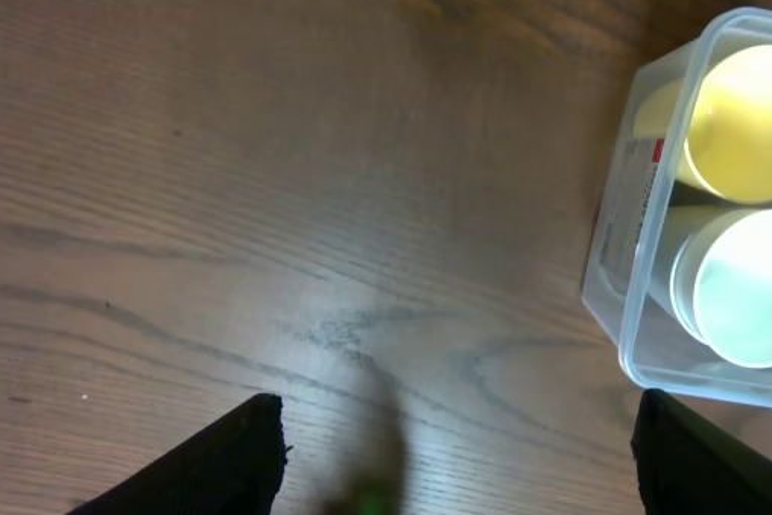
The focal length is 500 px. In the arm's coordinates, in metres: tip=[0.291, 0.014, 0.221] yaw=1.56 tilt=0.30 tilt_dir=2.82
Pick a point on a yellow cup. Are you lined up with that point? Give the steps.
Yellow cup: pixel (765, 117)
Going straight down, the gripper lands at: (415, 231)
Offset right in the picture: about 0.193 m
Offset up in the picture: about 0.072 m
Picture right, in the arm's axes = (cos(yaw), sin(yaw)) = (cos(1.56), sin(1.56)) = (0.011, 1.000)
Picture up, in the arm's axes = (-sin(yaw), cos(yaw)) = (-1.000, 0.011)
Move = offset right * picture right + offset up * picture up = 0.193 * (0.011, 1.000) + 0.072 * (-1.000, 0.011) = (-0.070, 0.194) m
Target = tip + move = (0.291, 0.014) + (-0.070, 0.194) = (0.221, 0.208) m
Length of the move = sqrt((-0.070)^2 + 0.194^2) = 0.206 m
Lined up (within 0.02 m)? 0.206 >= 0.02, so no
